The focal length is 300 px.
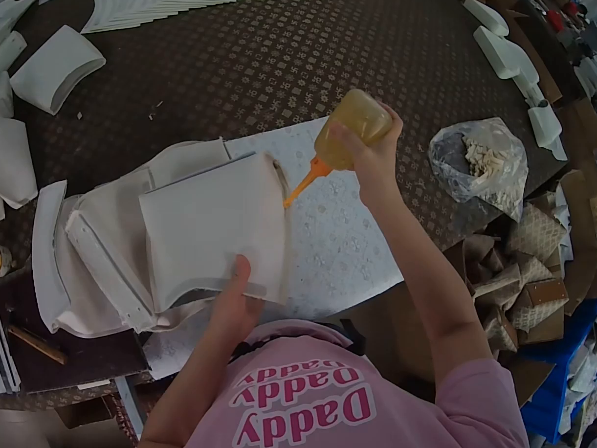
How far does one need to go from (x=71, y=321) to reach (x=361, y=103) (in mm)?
594

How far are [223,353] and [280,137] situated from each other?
522mm

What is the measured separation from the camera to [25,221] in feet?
1.726

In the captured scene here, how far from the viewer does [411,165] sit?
789 mm

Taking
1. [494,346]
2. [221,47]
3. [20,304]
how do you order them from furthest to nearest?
[494,346], [221,47], [20,304]

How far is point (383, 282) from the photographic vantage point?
2.339 ft

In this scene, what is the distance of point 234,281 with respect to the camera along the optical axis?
361mm

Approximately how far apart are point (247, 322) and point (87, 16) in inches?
42.93

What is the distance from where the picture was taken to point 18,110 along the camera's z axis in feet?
1.778

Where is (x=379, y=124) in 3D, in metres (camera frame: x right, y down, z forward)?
(0.104, -0.121, 0.350)

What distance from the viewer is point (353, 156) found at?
0.348m

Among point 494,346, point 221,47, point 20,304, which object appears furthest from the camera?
point 494,346

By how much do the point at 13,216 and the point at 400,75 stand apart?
3.956 ft

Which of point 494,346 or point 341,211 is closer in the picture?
point 341,211

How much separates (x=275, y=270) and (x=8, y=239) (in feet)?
2.318

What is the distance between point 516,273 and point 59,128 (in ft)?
4.965

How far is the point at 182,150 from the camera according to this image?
552 mm

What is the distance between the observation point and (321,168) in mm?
396

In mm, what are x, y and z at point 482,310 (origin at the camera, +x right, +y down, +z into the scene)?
(769, 331, 1027)

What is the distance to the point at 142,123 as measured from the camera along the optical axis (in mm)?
644

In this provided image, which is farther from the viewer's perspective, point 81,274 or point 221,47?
point 221,47

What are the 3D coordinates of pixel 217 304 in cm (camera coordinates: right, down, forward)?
(-10.0, 10.2, 36.0)
